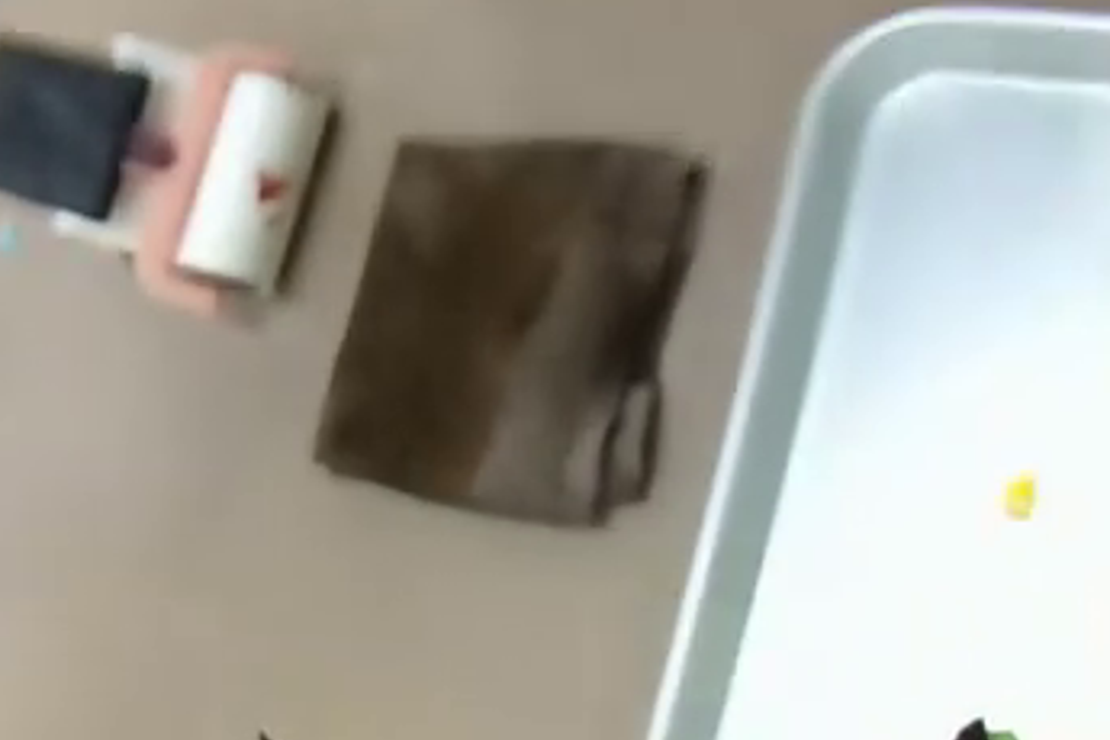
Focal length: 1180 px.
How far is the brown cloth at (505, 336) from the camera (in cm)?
50.9
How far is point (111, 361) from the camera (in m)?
0.649
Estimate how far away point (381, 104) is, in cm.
57.9
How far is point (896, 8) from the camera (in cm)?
44.5
